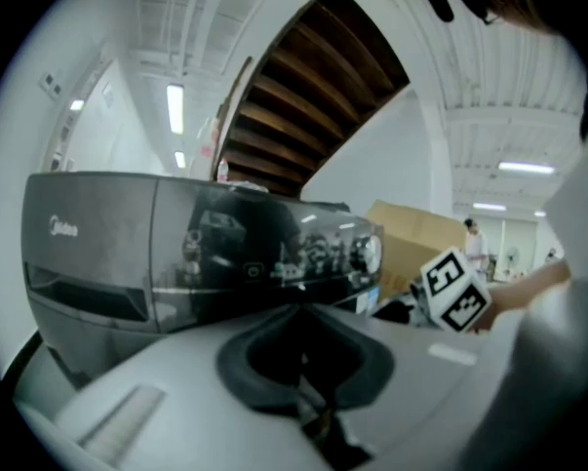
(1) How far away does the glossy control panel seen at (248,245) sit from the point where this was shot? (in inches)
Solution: 5.0 inches
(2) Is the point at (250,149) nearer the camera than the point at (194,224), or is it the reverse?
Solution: the point at (194,224)
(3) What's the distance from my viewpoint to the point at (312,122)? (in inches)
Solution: 51.2 inches
